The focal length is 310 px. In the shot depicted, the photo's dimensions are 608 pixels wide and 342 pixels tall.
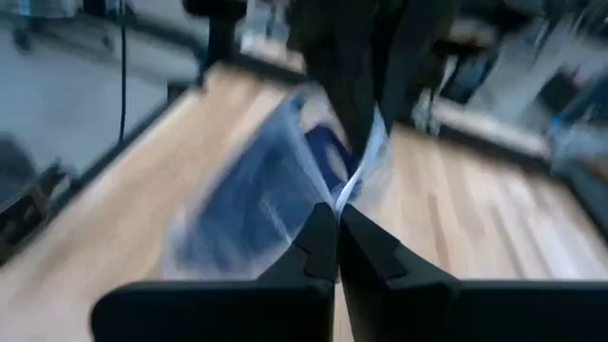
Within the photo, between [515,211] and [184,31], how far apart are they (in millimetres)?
684

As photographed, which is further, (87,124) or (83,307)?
(87,124)

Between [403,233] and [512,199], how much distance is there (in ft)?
0.870

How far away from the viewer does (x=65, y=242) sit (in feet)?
0.900

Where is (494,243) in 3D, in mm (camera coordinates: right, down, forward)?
(269, 105, 432)

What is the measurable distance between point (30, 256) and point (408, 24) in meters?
0.333

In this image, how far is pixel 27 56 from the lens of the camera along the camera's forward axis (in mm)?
1546

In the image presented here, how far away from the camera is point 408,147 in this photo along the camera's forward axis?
0.559 m

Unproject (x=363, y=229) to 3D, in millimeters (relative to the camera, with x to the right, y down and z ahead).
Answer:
(16, 16, 83)

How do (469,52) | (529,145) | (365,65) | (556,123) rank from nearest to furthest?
(365,65)
(469,52)
(529,145)
(556,123)

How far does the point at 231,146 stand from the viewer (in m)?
0.431

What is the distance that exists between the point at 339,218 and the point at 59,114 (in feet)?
5.445

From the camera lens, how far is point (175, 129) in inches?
16.70

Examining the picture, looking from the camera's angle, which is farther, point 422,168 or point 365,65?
point 422,168

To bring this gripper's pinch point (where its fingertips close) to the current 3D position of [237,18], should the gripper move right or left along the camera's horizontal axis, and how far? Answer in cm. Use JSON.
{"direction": "left", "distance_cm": 4.7}

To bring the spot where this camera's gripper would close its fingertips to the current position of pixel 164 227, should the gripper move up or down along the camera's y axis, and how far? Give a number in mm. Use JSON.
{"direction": "down", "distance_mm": 41}

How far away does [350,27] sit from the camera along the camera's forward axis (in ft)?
0.448

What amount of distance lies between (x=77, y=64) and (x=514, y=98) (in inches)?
146.29

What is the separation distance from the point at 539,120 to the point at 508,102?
0.315 metres

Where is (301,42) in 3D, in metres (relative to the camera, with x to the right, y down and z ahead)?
(-0.001, -0.067, 0.163)

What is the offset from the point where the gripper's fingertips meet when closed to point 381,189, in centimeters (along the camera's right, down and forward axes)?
(10.4, 1.1, 34.5)

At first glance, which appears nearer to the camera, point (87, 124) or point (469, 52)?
point (469, 52)

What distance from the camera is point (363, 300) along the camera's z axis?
0.070 meters

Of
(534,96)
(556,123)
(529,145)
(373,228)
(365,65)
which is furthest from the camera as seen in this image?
(534,96)

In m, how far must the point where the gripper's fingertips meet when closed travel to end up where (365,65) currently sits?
0.076

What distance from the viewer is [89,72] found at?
1.593 metres

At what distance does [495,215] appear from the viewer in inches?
18.94
